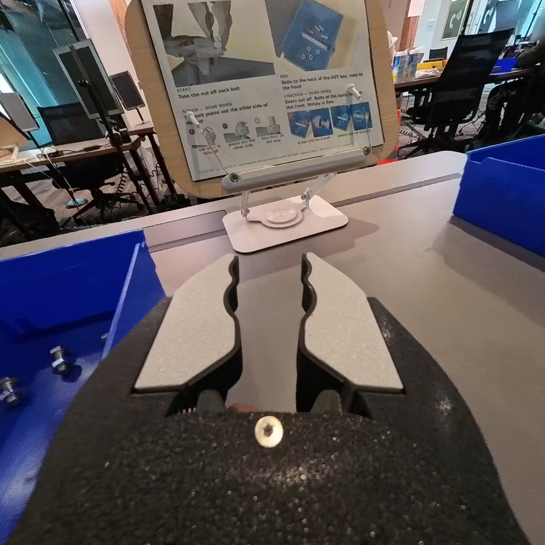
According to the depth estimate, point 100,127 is 89.9 in from the camera.
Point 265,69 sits 11.5 in from the camera.
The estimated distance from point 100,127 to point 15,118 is 32.6 in.
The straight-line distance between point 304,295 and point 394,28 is 260.6 in.
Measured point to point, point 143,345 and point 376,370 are 2.8 in apart.
